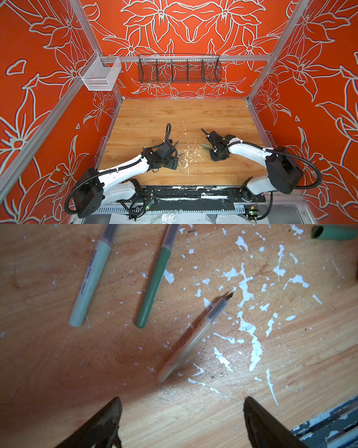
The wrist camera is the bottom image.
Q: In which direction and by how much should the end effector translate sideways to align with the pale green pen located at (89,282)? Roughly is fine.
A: left 86 mm
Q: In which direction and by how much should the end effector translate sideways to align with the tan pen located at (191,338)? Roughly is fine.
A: right 12 mm
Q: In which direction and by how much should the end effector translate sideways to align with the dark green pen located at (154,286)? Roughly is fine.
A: left 27 mm
